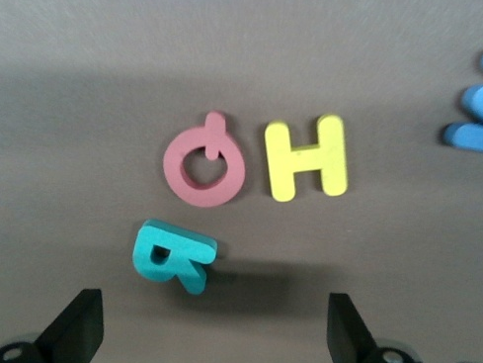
- If this photo were flipped top-to-bottom, which side of the yellow letter located at <326, 156> would the pink letter located at <209, 136> be on: left or right?
- Left
- Compared with the left side of the image, does the right side show more or less of the yellow letter located at <326, 156>?
- More
